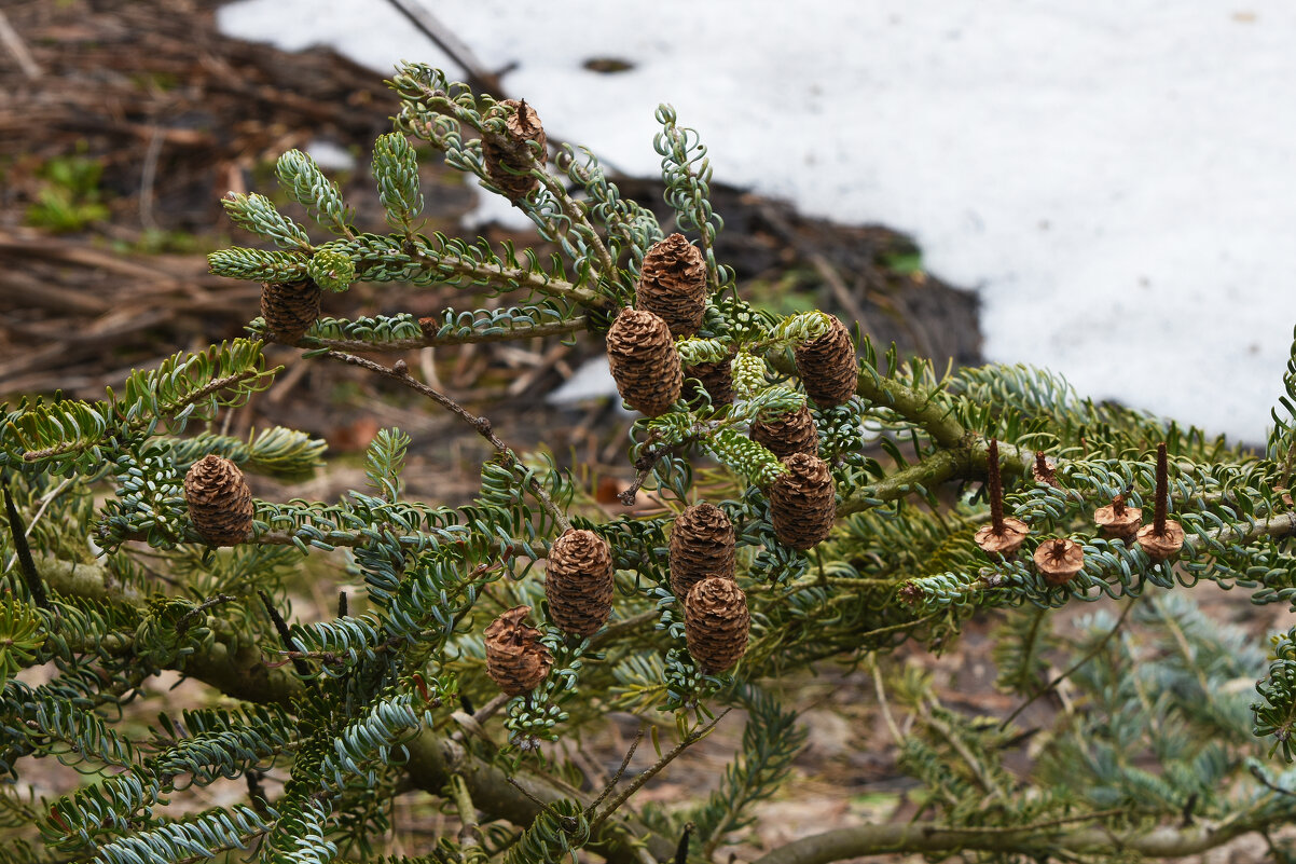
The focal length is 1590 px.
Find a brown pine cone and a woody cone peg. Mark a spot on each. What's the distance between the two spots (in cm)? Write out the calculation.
Brown pine cone: at (644, 362), depth ≈ 70.8 cm
Woody cone peg: at (1161, 526), depth ≈ 74.0 cm
Difference in the image plane ≈ 25.2 cm
Depth difference = 74.0 - 70.8 = 3.2 cm
Straight-line distance = sqrt(difference in the image plane^2 + depth difference^2) = sqrt(25.2^2 + 3.2^2) = 25.4 cm
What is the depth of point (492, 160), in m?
0.759
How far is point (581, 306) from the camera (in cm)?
80.0
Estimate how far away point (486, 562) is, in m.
0.751
